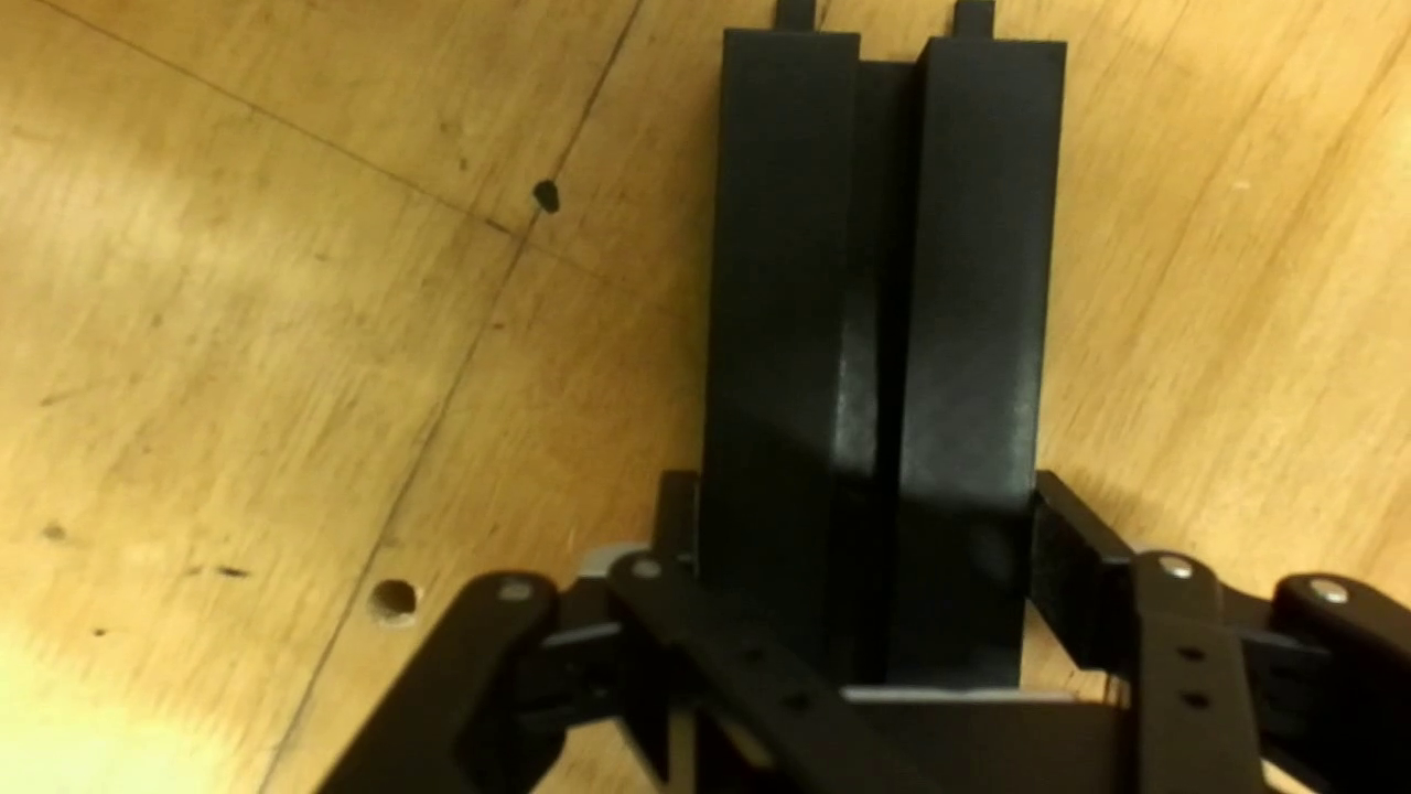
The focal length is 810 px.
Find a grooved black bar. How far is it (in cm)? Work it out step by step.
Position in the image: (992, 111)
Edges: (908, 359), (1041, 366)
Size in the image = √((1041 - 908)² + (366 - 359)²) = 133 px
Physical size ≈ 2.5 cm
Depth = focal length × physical size / size in the image = 810 × 2.5 / 133 = 15.2 cm
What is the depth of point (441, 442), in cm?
16.8
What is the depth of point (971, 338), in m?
0.147
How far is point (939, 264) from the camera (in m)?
0.146
